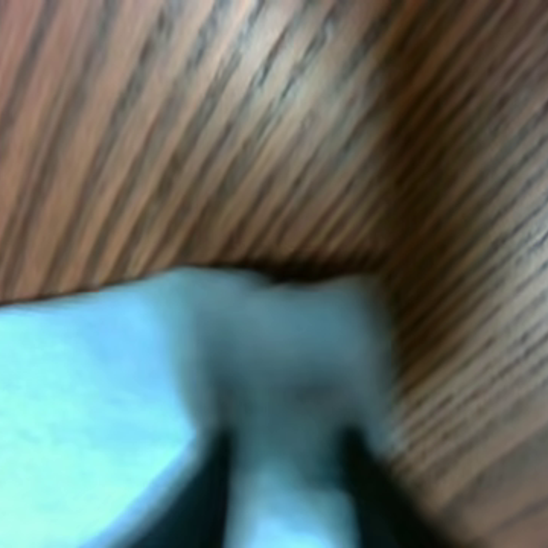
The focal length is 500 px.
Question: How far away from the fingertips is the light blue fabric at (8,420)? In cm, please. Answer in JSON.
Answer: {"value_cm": 6.1}

